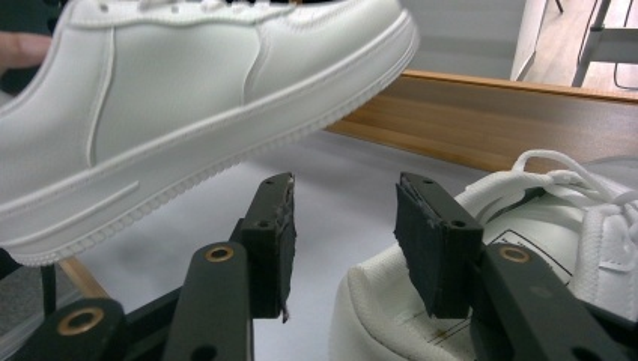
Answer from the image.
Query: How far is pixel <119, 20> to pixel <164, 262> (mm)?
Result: Roughly 206 mm
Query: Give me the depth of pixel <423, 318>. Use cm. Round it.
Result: Roughly 19 cm
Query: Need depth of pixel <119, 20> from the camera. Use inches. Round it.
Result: Roughly 6 in
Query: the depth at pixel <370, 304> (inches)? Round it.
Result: Roughly 4 in
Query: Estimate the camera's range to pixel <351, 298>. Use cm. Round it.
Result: Roughly 12 cm
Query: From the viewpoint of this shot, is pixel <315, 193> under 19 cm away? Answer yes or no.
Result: No
